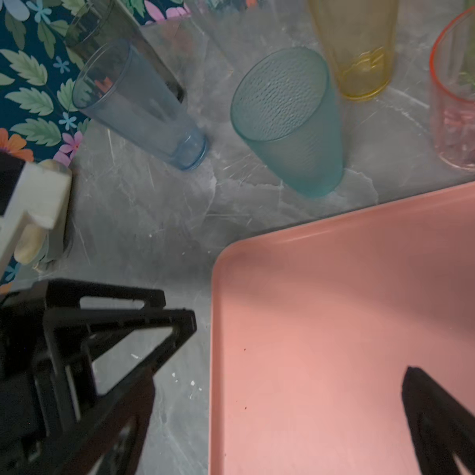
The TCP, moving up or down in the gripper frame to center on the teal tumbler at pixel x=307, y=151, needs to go 46 mm up.
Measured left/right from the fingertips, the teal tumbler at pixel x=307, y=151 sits 27 mm to the right.
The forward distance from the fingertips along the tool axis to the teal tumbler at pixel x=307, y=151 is 144 mm.
